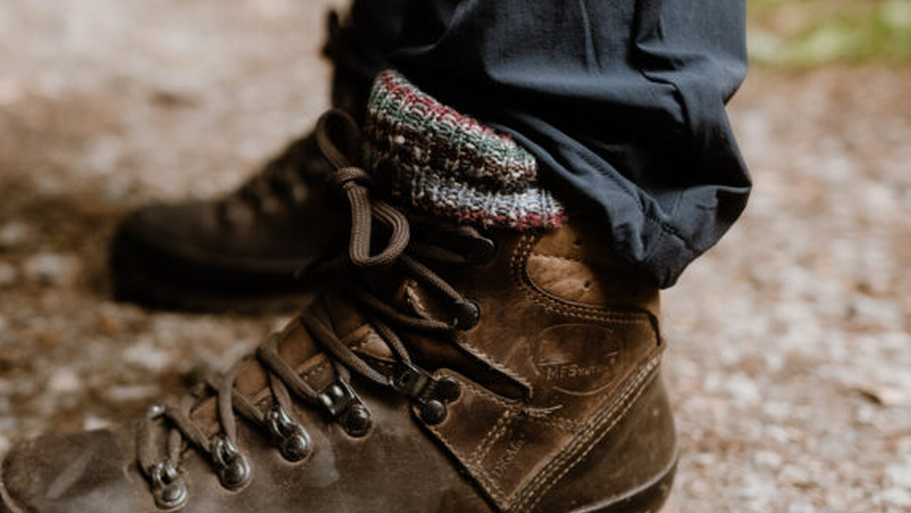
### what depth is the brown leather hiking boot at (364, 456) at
Approximately 71.1 cm.

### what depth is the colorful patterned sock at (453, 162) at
Approximately 67.0 cm.

